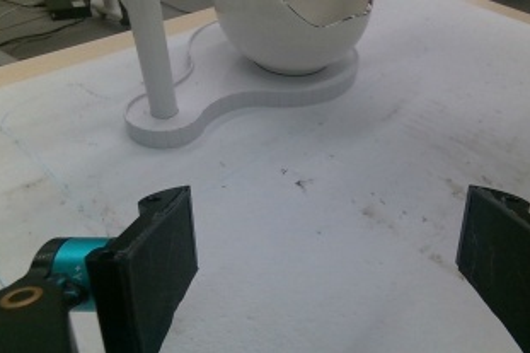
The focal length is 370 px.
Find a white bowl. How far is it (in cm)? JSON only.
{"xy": [293, 34], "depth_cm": 28.2}
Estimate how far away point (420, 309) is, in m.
0.204
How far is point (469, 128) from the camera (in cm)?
32.8
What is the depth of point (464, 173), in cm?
28.6
